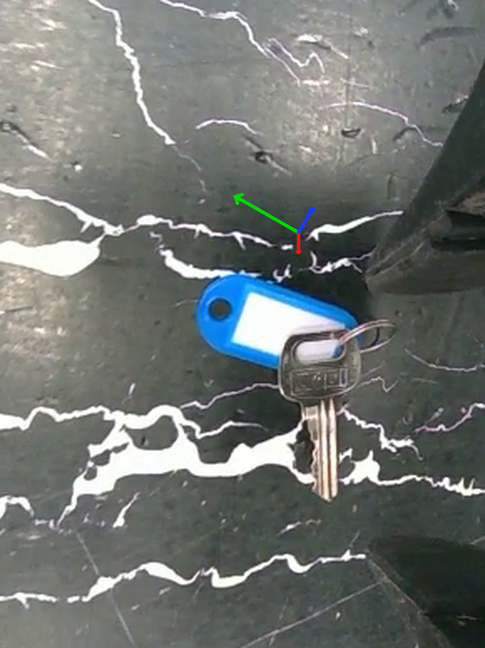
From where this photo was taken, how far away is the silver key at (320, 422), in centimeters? 19.1cm
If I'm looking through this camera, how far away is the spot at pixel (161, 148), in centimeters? 17.4cm
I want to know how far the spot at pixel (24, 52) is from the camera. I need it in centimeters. 16.5cm
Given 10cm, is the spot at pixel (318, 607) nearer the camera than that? nope
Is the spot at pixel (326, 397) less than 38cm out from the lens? yep
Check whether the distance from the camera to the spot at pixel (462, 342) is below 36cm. yep
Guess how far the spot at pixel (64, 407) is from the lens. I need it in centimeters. 17.7cm
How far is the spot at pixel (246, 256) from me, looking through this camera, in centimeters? 18.2cm
